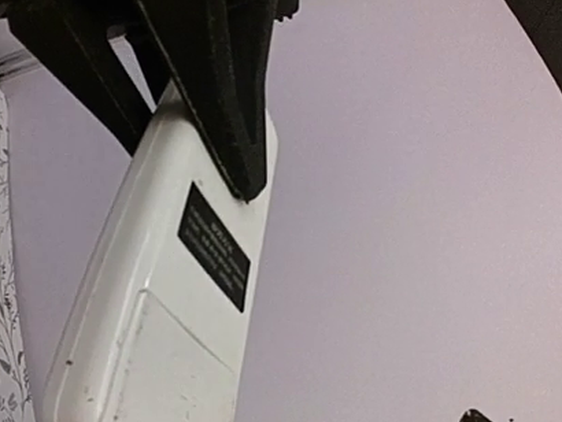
Seen from the camera, point [167, 263] lies at a depth of 9 cm.
Seen from the camera, point [15, 418] lies at a depth of 49 cm.
Seen from the camera, point [40, 288] lies at a depth of 61 cm.
Seen from the camera, point [495, 89] lies at a depth of 71 cm.
Seen from the camera, point [409, 274] lies at a depth of 62 cm.
Seen from the camera, point [335, 170] lies at a depth of 67 cm.
The distance between the lens and point [93, 373] is 7 cm.
